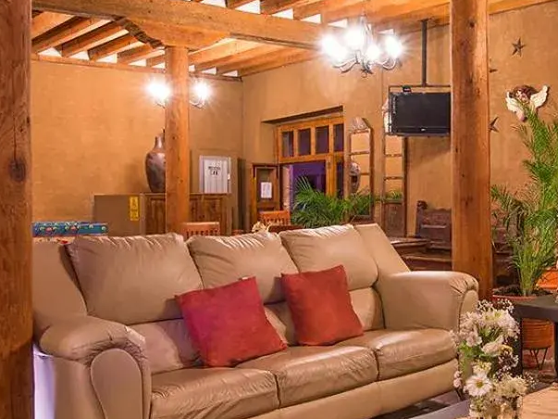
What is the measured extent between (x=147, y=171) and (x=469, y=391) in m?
9.21

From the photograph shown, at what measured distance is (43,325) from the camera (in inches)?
120

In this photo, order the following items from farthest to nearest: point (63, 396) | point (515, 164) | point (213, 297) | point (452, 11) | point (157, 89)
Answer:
point (157, 89)
point (515, 164)
point (452, 11)
point (213, 297)
point (63, 396)

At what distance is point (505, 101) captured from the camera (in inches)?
309

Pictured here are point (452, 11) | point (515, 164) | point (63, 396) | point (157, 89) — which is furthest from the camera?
point (157, 89)

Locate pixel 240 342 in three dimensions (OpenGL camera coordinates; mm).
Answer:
(-152, -585, -3313)

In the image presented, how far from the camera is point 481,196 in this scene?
4282mm

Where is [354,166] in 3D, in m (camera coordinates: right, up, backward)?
(1.05, 0.57, -9.82)

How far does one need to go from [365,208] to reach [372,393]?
19.8 ft

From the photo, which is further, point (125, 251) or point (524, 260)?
point (524, 260)

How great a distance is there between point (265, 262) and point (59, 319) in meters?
1.09

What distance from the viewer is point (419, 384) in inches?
143

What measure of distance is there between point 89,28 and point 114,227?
8.99ft

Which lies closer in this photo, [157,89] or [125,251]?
[125,251]

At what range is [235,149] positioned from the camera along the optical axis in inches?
480

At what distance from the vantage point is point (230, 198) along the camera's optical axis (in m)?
12.1

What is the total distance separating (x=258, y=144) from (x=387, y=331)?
8204 mm

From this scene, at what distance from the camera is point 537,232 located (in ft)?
15.5

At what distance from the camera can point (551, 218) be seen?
4.73 meters

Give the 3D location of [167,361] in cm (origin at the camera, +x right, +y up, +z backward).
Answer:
(-46, -66, -331)

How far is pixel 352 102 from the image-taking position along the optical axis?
989 centimetres

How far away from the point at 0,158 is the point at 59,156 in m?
8.28

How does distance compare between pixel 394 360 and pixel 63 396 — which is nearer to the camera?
pixel 63 396
